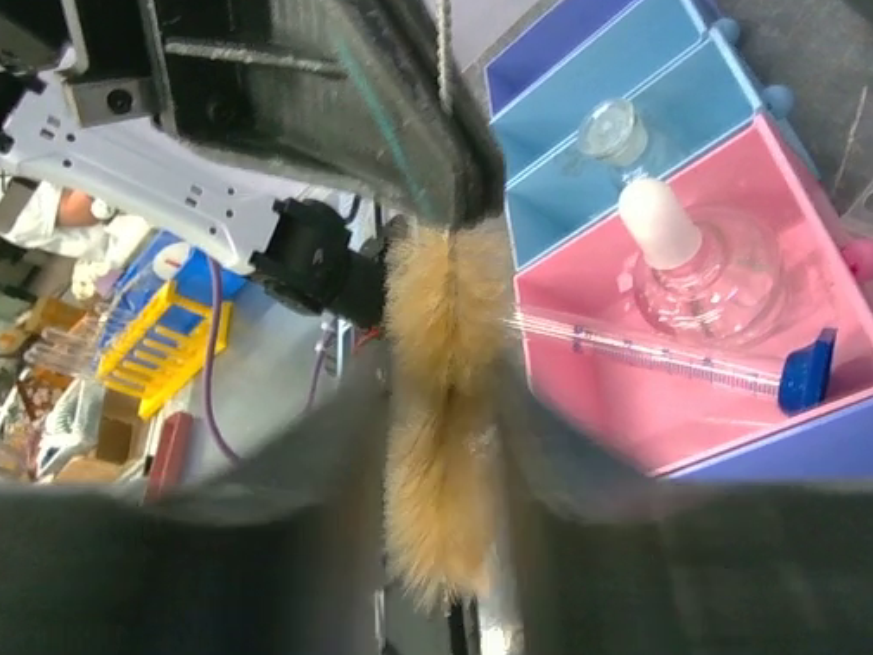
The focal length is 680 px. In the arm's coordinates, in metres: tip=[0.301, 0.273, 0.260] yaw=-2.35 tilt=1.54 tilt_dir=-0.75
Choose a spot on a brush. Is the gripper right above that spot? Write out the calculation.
Brush: at (450, 298)
Spot straight below the gripper: (839, 566)
Offset right in the picture: about 0.021 m (measured parallel to the ground, though from here the point appears left of the landing spot)
Offset up in the picture: about -0.001 m
Picture right, in the arm's axes = (cos(yaw), sin(yaw)) = (cos(-2.35), sin(-2.35)) = (-0.703, -0.711)
Picture up, in the arm's axes = (-sin(yaw), cos(yaw)) = (0.711, -0.703)
Move = offset right * picture right + offset up * picture up = 0.021 * (-0.703, -0.711) + (-0.001) * (0.711, -0.703) = (-0.015, -0.014) m
Goal = tip + move = (0.301, 0.273) + (-0.015, -0.014) = (0.286, 0.259) m
Distance to move = sqrt((-0.015)^2 + (-0.014)^2) = 0.021 m
Lined up (within 0.02 m)? 0.021 >= 0.02, so no
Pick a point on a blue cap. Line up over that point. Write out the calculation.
Blue cap: at (806, 368)
Spot straight below the gripper: (839, 566)
Offset right in the picture: about 0.026 m (measured parallel to the ground, though from here the point appears left of the landing spot)
Offset up in the picture: about 0.068 m
Picture right, in the arm's axes = (cos(yaw), sin(yaw)) = (cos(-2.35), sin(-2.35)) = (-0.703, -0.711)
Picture up, in the arm's axes = (-sin(yaw), cos(yaw)) = (0.711, -0.703)
Move = offset right * picture right + offset up * picture up = 0.026 * (-0.703, -0.711) + 0.068 * (0.711, -0.703) = (0.030, -0.066) m
Goal = tip + move = (0.301, 0.273) + (0.030, -0.066) = (0.331, 0.207) m
Distance to move = sqrt(0.030^2 + (-0.066)^2) = 0.072 m
Lined up before the move (within 0.02 m)? 0.072 >= 0.02, so no
